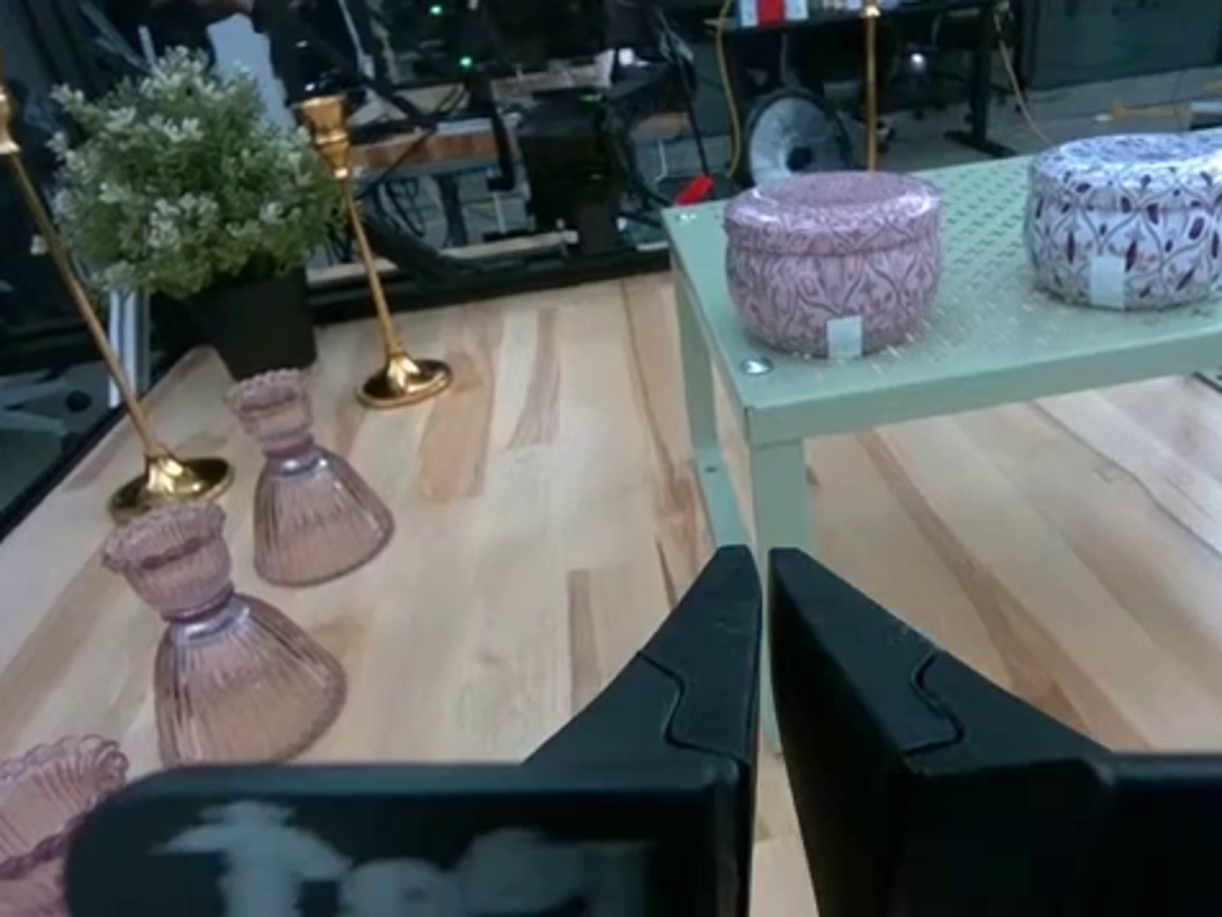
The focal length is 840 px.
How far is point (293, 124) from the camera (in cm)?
63.7
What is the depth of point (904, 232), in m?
0.218
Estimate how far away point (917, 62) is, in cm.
349.8
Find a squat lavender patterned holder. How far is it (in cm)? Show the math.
Location: (835, 232)
Endpoints: (727, 264), (940, 264)
Apparent size = 940 - 727 = 213 px
True size ≈ 5.8 cm
Depth = focal length · true size / apparent size = 840 · 5.8 / 213 = 22.9 cm
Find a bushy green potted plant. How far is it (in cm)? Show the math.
Location: (196, 188)
Endpoints: (141, 291), (264, 110)
Apparent size = √((264 - 141)² + (291 - 110)²) = 219 px
True size ≈ 14.1 cm
Depth = focal length · true size / apparent size = 840 · 14.1 / 219 = 54.1 cm
